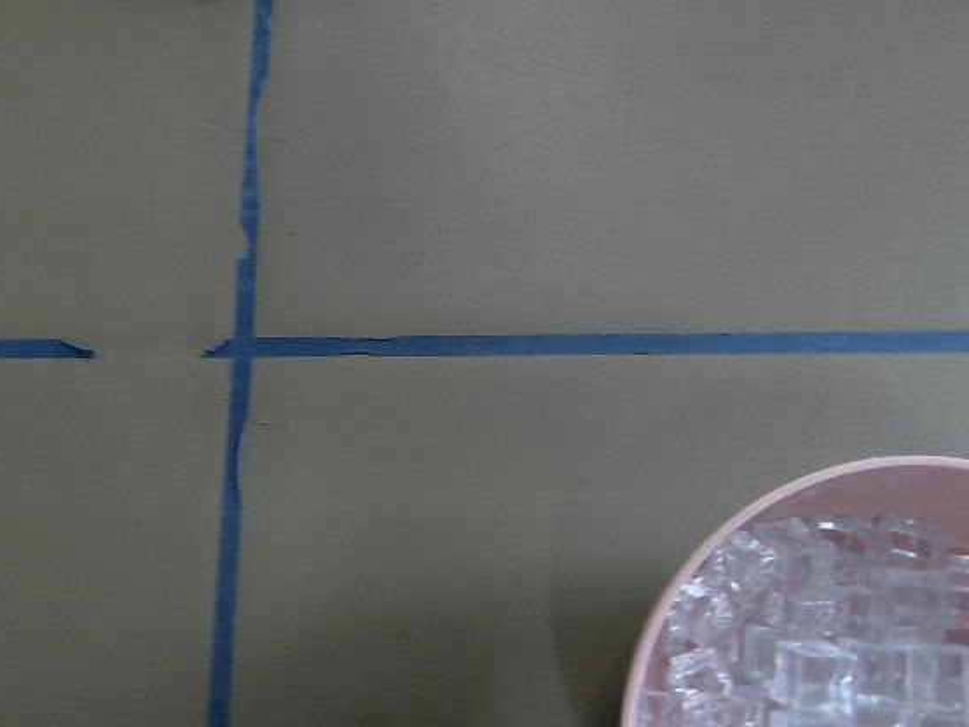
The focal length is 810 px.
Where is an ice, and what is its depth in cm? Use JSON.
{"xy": [816, 671], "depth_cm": 30.1}
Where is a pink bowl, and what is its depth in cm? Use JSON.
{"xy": [924, 488], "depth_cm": 29.1}
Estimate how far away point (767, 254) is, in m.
0.386
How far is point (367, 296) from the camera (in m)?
0.395
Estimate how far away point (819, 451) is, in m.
0.370
